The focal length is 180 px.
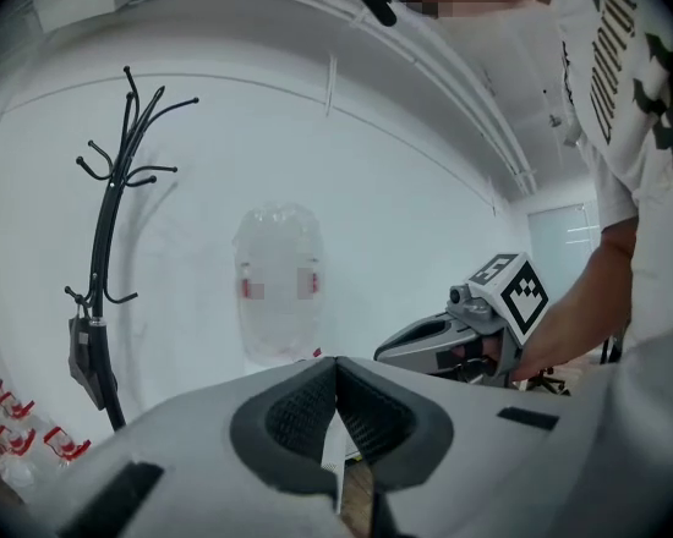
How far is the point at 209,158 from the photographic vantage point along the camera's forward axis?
645 mm

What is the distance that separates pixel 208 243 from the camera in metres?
0.626

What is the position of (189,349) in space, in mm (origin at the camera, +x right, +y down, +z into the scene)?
(-556, 303, 556)

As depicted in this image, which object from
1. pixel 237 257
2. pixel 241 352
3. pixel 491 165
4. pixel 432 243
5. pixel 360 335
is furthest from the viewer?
pixel 491 165

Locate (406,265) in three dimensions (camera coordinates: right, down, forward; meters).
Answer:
(0.419, -0.018, 1.060)

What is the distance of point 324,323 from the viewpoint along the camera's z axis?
80.0 centimetres

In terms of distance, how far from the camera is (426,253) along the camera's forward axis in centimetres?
115.5

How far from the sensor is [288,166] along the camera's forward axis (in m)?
0.805

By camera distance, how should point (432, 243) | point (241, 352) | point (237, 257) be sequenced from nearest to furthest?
point (237, 257) < point (241, 352) < point (432, 243)

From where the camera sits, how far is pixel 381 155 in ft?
3.548

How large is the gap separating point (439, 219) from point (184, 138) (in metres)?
1.634

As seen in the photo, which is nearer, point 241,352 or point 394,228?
point 241,352

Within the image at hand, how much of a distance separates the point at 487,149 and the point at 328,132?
108.18 inches

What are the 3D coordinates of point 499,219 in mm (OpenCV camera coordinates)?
(2127, -648, 1912)

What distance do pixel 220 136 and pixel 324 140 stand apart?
542 millimetres

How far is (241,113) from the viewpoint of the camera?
0.712m

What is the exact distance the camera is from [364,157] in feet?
3.333

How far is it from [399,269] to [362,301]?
1.016 feet

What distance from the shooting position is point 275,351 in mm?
517

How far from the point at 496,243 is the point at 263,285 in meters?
2.468

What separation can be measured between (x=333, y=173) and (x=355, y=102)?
2.362ft

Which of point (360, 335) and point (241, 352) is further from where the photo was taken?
point (360, 335)

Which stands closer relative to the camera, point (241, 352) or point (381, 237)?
point (241, 352)
